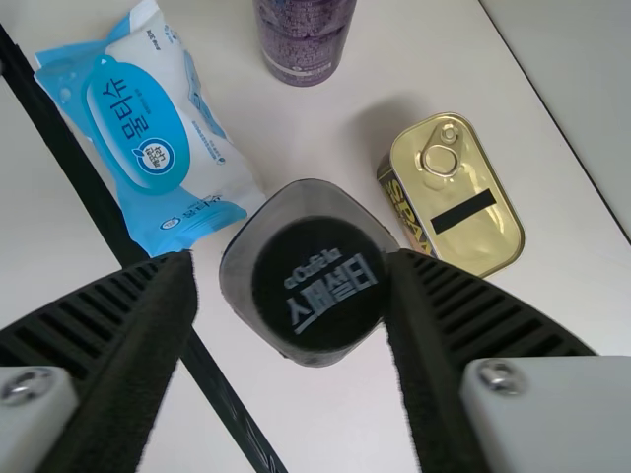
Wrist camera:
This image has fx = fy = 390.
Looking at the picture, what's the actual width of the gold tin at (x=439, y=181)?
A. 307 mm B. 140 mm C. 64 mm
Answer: C.
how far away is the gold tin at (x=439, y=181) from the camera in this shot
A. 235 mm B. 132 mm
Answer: A.
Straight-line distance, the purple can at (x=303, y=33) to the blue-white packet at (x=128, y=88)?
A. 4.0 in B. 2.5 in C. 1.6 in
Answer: A.
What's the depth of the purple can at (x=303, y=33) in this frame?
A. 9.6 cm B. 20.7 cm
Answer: B.
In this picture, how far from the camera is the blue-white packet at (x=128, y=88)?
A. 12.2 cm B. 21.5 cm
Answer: B.
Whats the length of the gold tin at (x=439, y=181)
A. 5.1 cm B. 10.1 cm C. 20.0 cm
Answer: B.
